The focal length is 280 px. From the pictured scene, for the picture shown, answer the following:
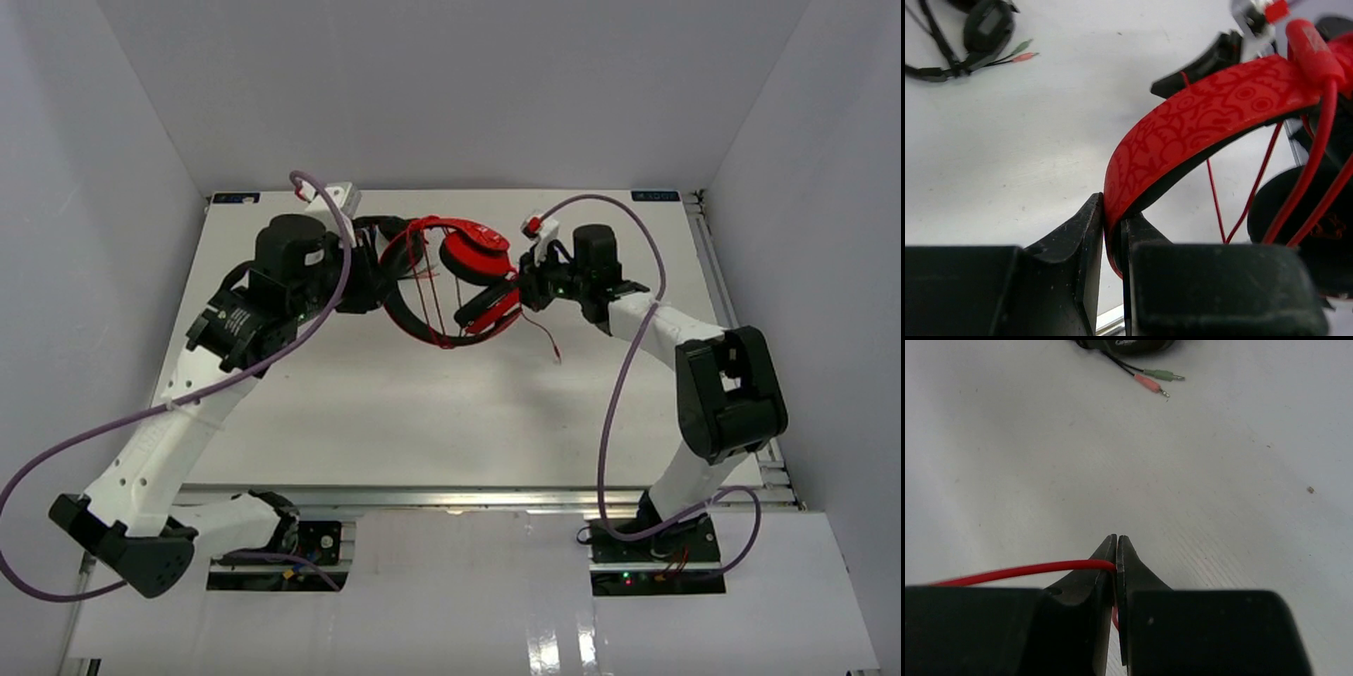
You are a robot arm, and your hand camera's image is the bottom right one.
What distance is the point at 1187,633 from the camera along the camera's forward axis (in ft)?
0.103

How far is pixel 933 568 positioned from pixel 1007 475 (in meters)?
0.130

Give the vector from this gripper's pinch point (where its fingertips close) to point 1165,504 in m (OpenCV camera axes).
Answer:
(0.041, -0.024, 0.121)

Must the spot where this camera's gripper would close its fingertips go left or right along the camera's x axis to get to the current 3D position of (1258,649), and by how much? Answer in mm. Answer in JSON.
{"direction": "right", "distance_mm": 21}

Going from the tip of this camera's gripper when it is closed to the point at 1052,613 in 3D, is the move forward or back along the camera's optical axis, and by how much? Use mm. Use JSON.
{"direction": "back", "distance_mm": 116}

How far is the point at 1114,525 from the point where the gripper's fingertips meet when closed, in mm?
125

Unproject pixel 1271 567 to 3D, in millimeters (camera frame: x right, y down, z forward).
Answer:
(125, 48, 240)

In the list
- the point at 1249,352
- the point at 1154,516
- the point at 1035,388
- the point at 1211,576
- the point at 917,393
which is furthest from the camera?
the point at 917,393

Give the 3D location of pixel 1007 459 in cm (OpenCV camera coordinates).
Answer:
(-14.1, -6.1, 31.7)

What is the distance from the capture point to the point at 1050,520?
28.8cm

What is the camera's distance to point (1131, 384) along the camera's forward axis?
31.1cm

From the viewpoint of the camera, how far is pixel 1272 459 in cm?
26.2

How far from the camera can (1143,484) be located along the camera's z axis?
279 mm

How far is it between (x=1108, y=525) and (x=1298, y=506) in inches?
7.04

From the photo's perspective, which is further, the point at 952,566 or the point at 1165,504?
the point at 952,566

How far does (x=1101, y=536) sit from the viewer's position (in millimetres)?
274

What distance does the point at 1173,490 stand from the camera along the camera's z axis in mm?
272

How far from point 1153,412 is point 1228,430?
3.20 inches

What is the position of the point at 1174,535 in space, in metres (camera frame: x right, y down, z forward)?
(0.043, 0.022, 0.262)

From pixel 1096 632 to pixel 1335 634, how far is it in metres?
0.251

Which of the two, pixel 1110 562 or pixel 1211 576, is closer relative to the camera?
pixel 1110 562

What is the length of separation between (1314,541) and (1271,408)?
0.137 m

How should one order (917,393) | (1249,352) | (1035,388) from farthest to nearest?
(917,393) → (1035,388) → (1249,352)

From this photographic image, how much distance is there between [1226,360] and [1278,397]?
0.071 m

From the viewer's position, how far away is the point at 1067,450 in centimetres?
30.5

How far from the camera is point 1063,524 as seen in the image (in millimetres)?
284

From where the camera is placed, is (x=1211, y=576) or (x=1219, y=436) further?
(x=1219, y=436)
